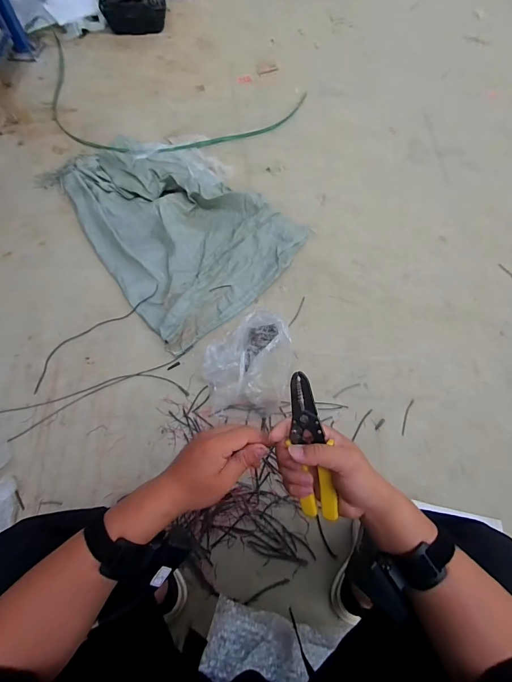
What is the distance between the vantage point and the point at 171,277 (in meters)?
1.078

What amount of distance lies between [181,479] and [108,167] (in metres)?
1.291

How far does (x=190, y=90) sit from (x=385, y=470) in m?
1.700

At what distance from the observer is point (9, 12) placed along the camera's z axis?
1470mm

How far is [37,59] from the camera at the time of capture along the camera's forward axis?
5.188ft

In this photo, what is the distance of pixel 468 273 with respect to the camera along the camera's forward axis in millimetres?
1171

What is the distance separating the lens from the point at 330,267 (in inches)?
44.88

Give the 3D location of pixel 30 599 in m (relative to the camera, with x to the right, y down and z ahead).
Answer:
(-0.203, 0.233, 0.306)

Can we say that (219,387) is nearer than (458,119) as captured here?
Yes

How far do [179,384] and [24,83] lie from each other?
1.594 metres

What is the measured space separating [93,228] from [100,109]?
0.683m

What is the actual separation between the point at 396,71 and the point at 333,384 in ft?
5.262

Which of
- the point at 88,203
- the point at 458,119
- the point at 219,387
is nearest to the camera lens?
the point at 219,387

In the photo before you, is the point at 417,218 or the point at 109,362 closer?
the point at 109,362

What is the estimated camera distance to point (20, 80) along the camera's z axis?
4.949 ft

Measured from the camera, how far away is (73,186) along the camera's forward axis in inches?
47.33

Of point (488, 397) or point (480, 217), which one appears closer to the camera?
point (488, 397)

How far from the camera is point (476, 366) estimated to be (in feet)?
3.338

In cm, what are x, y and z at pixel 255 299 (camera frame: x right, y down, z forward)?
(-0.3, -13.2, 107.9)

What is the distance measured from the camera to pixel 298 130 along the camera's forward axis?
140.0 cm

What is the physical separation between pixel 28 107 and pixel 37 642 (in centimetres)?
183.4

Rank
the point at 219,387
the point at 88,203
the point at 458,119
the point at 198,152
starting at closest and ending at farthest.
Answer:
the point at 219,387 → the point at 88,203 → the point at 198,152 → the point at 458,119

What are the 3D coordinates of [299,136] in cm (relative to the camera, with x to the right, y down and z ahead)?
(17.7, -83.5, 138.9)
